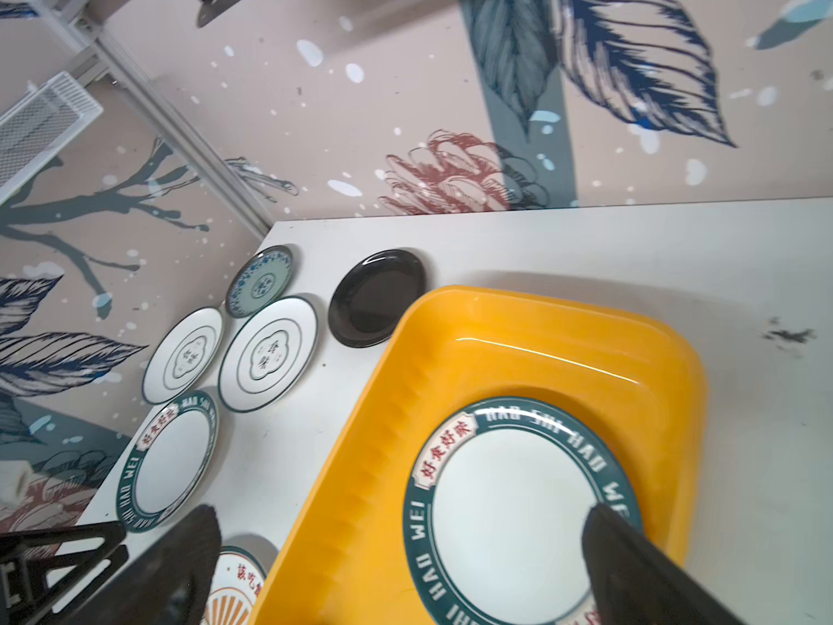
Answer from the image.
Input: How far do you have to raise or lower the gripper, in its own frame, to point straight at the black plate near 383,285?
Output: For the arm to point straight at the black plate near 383,285, its up/down shift in the end effector's frame is 11.5 centimeters down.
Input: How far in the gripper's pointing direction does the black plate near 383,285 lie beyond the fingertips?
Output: Approx. 42.4 centimeters.
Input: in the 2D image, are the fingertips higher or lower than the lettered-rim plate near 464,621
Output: In the 2D image, the fingertips appear higher than the lettered-rim plate near 464,621.
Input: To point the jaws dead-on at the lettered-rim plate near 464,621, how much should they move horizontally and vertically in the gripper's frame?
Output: Jog 4.5 centimeters to the right and 22.1 centimeters down.
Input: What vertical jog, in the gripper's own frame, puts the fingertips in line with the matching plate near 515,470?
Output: The up/down offset of the matching plate near 515,470 from the tool axis, in the tool frame, is 15.9 centimeters down.
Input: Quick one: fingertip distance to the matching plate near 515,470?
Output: Close to 24.2 centimeters.
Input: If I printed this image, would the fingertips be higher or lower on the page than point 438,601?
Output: In the image, the fingertips appear higher than point 438,601.
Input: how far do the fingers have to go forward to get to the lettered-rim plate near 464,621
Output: About 8.5 centimeters, forward only.
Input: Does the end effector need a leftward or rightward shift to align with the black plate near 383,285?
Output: Confirmed: left.
